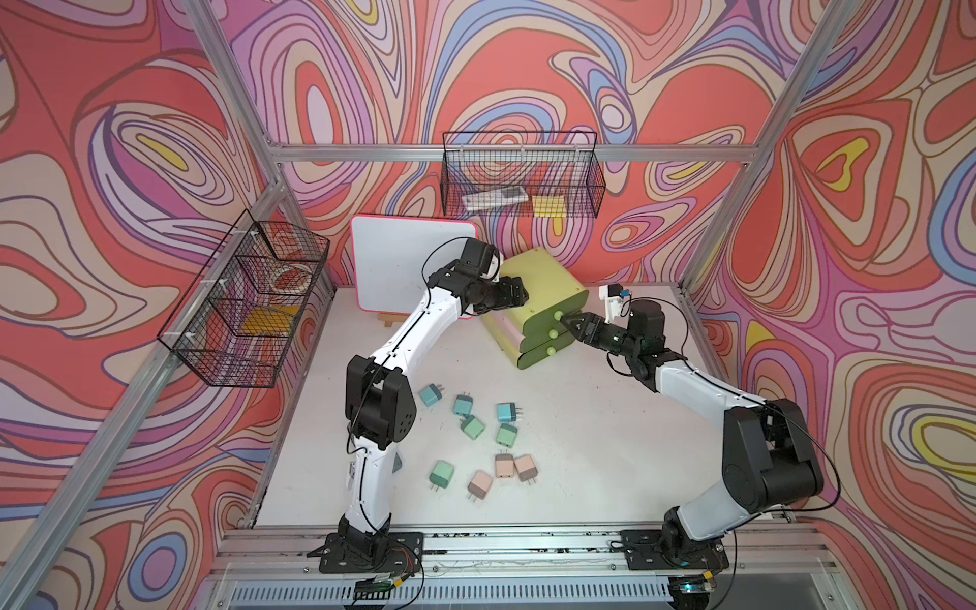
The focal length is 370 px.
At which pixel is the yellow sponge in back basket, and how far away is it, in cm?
(544, 203), 92.0 cm
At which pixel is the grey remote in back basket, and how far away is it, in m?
(514, 193), 0.897 m
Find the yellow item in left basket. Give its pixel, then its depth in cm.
(259, 322), 73.2 cm
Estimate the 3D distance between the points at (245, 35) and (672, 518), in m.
1.233
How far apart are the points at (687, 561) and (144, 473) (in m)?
0.946
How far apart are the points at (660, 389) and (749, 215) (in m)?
0.636
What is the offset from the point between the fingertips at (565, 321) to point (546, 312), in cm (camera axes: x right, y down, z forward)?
-4.6, -1.9, -1.0
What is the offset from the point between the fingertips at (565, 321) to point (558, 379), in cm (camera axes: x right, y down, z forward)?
0.8, 16.0, 13.8
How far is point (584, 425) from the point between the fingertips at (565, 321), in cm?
26.8
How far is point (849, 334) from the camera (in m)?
0.689
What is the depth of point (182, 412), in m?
0.678
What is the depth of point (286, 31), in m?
0.736
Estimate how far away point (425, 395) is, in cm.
96.3
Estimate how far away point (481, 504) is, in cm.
81.3
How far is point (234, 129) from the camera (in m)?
0.811
